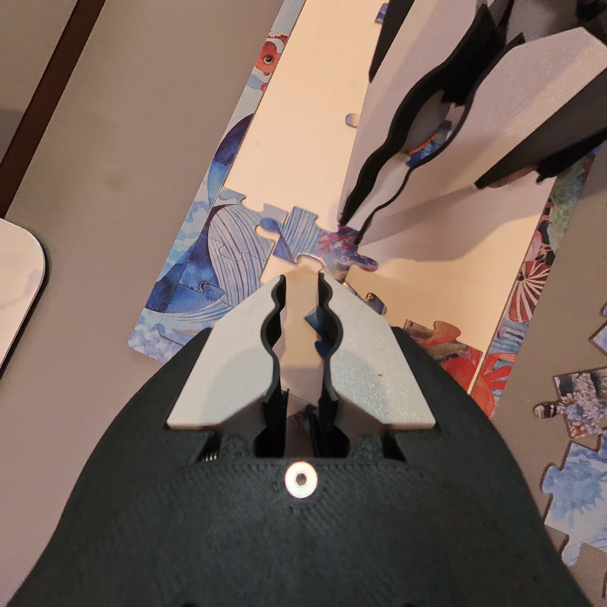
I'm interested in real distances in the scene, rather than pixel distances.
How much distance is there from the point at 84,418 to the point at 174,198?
0.15 m

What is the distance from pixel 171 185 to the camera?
6.58 inches

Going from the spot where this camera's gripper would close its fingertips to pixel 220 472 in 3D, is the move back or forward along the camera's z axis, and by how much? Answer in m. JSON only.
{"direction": "back", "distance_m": 0.101}

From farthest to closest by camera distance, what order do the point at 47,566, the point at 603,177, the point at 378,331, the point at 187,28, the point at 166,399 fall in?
the point at 187,28 > the point at 603,177 > the point at 378,331 > the point at 166,399 > the point at 47,566

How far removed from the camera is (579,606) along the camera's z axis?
0.127ft

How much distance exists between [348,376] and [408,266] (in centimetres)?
10.4

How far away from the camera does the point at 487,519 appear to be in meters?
0.05

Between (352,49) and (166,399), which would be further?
(352,49)

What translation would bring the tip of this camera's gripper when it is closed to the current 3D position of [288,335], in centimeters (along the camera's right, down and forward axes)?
(-1.0, 3.5, 0.4)

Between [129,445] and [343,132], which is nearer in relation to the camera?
[129,445]

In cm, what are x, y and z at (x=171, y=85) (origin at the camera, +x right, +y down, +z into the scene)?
(-8.9, -14.7, 17.2)

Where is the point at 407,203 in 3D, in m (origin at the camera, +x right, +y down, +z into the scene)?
(0.047, -0.045, 0.115)

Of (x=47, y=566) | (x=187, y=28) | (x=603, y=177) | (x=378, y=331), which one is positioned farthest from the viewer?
(x=187, y=28)

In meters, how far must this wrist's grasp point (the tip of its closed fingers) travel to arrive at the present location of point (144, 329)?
0.11

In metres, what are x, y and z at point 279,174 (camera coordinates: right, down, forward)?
(-0.015, -0.083, 0.163)

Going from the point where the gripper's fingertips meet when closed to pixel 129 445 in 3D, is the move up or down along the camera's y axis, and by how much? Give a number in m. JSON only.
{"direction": "down", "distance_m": 0.048}

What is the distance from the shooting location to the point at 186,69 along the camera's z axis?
0.17 metres

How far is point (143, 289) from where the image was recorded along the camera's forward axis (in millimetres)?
163

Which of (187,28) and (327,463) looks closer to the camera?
(327,463)

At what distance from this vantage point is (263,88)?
0.17m

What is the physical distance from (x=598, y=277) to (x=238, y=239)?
0.700 feet

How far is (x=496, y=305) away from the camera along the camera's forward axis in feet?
0.49

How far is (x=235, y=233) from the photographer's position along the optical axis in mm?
162

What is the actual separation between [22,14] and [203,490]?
1.091 feet

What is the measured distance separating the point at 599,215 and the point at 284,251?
186 millimetres

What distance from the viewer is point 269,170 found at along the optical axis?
0.16 meters

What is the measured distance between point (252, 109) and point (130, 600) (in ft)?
0.70
